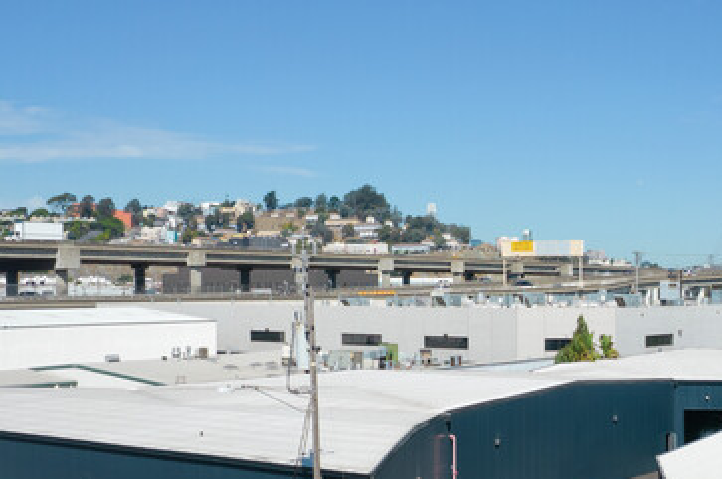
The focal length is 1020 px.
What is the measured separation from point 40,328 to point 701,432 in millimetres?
40053

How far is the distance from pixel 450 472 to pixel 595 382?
10.7 m

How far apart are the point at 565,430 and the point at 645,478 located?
6502mm

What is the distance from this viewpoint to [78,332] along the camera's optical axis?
6716 cm

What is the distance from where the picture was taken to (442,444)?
3071 centimetres

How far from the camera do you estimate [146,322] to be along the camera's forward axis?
72397mm

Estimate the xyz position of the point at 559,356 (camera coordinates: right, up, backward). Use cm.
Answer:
(1246, -734, -6255)

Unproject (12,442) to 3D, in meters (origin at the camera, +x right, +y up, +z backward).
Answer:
(-9.45, -5.72, -29.79)

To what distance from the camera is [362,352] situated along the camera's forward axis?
211ft

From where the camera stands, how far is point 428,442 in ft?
95.0

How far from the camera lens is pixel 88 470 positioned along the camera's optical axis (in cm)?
2762

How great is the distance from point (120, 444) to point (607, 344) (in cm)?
4489

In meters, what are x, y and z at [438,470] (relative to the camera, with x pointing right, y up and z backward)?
(2.33, -6.98, -30.27)

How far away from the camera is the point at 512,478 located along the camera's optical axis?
3502 cm

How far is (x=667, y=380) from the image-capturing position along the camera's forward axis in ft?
139

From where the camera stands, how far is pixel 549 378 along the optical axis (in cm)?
4156
